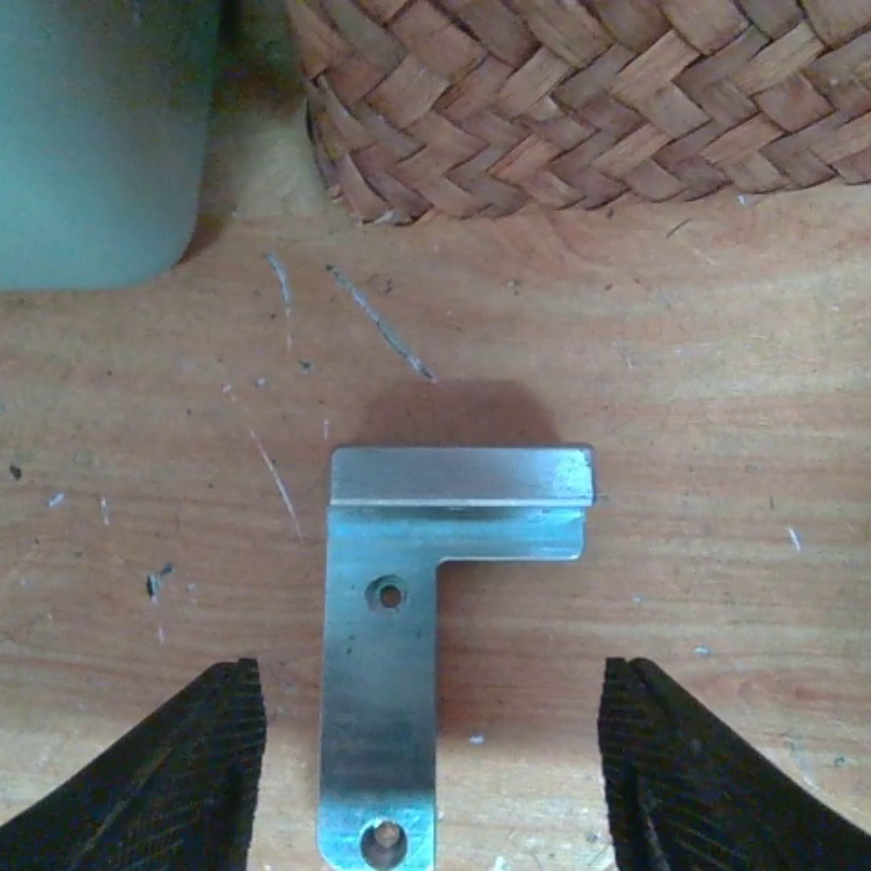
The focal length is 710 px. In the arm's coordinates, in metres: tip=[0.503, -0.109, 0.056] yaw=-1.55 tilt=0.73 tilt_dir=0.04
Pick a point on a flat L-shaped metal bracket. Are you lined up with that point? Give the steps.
Flat L-shaped metal bracket: pixel (394, 617)
Going straight down, the gripper lands at: (434, 683)
Error right in the image: about -0.007 m
Error up in the image: about 0.011 m
Image right, in the arm's axes = (cos(yaw), sin(yaw)) = (cos(-1.55), sin(-1.55)) = (0.021, -1.000)
Image up, in the arm's axes = (-sin(yaw), cos(yaw)) = (1.000, 0.021)
Move = error right * image right + error up * image up = -0.007 * (0.021, -1.000) + 0.011 * (1.000, 0.021) = (0.011, 0.007) m
Target = tip + move = (0.503, -0.109) + (0.011, 0.007) = (0.514, -0.102) m
Length of the move = sqrt(0.011^2 + 0.007^2) = 0.013 m
Lined up (within 0.02 m)? 0.013 < 0.02, so yes
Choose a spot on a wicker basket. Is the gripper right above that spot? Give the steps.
Wicker basket: pixel (630, 100)
Going straight down, the gripper lands at: (434, 683)
Error right in the image: about 0.033 m
Error up in the image: about 0.089 m
Image right, in the arm's axes = (cos(yaw), sin(yaw)) = (cos(-1.55), sin(-1.55)) = (0.021, -1.000)
Image up, in the arm's axes = (-sin(yaw), cos(yaw)) = (1.000, 0.021)
Move = error right * image right + error up * image up = 0.033 * (0.021, -1.000) + 0.089 * (1.000, 0.021) = (0.090, -0.031) m
Target = tip + move = (0.503, -0.109) + (0.090, -0.031) = (0.593, -0.140) m
Length of the move = sqrt(0.090^2 + (-0.031)^2) = 0.095 m
Lined up (within 0.02 m)? 0.095 >= 0.02, so no
